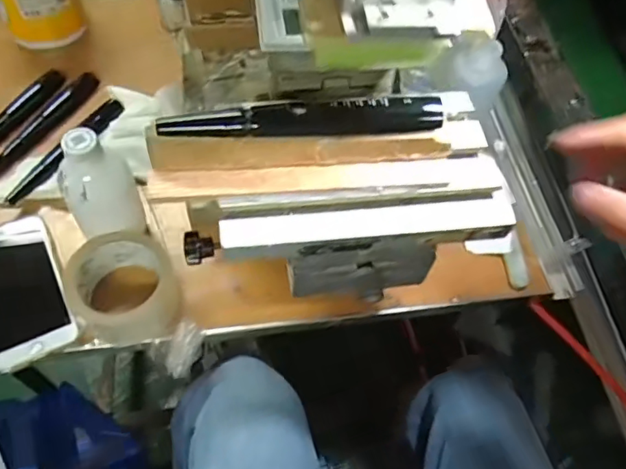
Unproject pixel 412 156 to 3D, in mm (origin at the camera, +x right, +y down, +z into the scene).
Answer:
(67, -52, 364)

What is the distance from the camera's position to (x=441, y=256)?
60.8 cm

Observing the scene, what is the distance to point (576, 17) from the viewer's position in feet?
2.293

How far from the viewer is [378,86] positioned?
1.497 ft

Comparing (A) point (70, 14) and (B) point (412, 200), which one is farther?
(A) point (70, 14)

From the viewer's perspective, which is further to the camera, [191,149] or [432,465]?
[432,465]

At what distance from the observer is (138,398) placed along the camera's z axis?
3.772 ft

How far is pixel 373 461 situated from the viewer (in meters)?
1.056

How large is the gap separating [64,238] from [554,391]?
101.8 cm

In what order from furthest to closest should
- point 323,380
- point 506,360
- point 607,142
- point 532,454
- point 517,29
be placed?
1. point 506,360
2. point 323,380
3. point 517,29
4. point 532,454
5. point 607,142

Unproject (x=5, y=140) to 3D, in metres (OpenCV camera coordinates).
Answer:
(-0.358, -0.110, 0.633)

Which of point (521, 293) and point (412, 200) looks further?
point (521, 293)

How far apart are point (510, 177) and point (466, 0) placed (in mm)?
421

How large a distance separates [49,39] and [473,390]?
0.680 meters

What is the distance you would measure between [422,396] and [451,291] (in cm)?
15.8

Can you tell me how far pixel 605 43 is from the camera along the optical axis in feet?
2.223

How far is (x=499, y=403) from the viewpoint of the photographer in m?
0.598

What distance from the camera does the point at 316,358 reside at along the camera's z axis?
110.4 centimetres

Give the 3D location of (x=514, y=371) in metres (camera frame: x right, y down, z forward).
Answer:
(0.449, 0.307, 1.213)

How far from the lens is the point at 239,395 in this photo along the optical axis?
1.655 ft

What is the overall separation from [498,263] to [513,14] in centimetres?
32.7

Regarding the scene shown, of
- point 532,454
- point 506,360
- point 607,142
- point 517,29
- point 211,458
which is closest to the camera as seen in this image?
point 607,142

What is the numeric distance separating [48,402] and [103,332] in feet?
0.879
